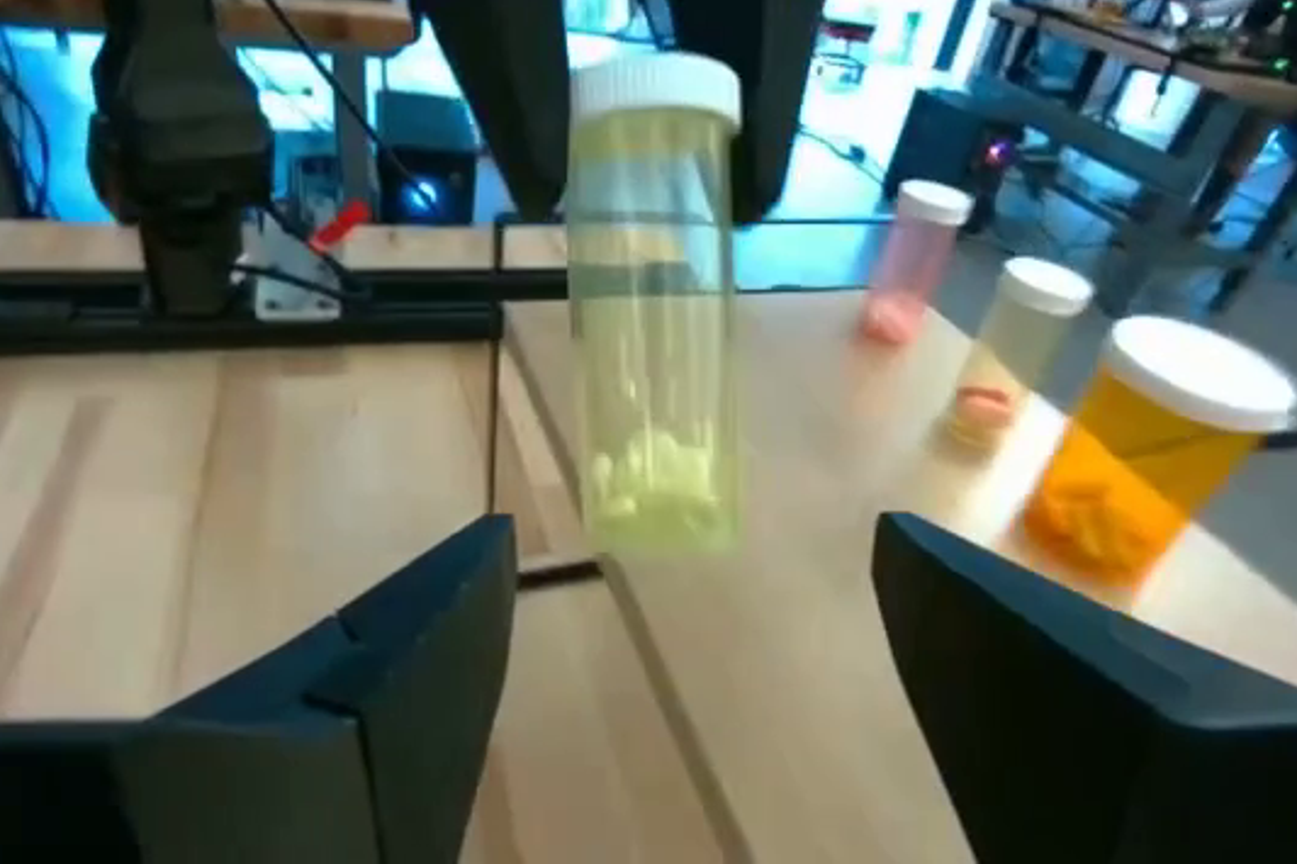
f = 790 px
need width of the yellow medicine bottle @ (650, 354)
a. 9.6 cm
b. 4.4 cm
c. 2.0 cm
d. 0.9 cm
c
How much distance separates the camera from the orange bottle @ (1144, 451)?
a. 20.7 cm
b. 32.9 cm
a
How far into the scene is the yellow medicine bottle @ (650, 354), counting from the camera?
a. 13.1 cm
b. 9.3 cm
b
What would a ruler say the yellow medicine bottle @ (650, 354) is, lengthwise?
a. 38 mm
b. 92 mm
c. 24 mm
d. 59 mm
d
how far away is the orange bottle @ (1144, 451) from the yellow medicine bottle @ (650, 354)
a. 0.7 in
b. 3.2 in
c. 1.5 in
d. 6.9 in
d
